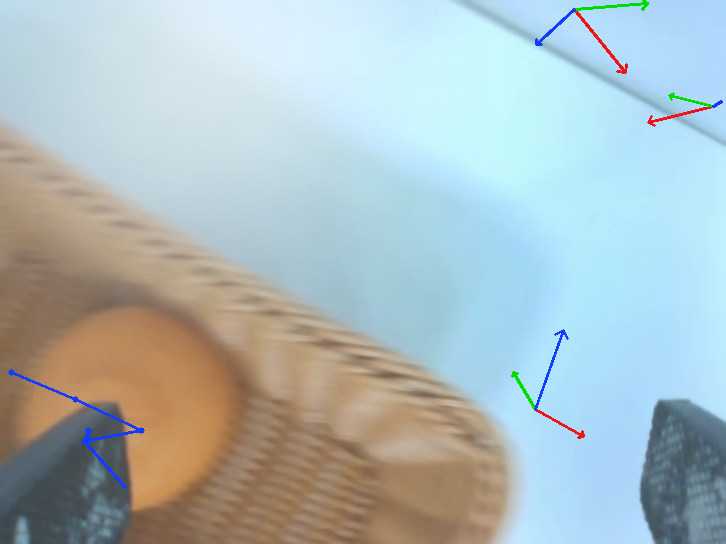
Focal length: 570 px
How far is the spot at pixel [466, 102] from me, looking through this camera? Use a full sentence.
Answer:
The spot at pixel [466, 102] lies at roughly 13.7 inches from the camera.
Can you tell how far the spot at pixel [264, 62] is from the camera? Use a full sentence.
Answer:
Along the camera's viewing axis, the spot at pixel [264, 62] is 13.5 inches out.
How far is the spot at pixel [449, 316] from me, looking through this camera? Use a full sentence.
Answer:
The spot at pixel [449, 316] is at a depth of 13.2 inches.
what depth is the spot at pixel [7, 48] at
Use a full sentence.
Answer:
The depth of the spot at pixel [7, 48] is 13.5 inches.
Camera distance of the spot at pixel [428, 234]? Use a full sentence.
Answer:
Measured from the camera, the spot at pixel [428, 234] is 13.4 inches away.
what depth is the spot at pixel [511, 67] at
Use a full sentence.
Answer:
Relative to the camera, the spot at pixel [511, 67] sits at a depth of 13.8 inches.
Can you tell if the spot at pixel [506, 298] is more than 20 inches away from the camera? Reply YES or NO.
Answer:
NO.
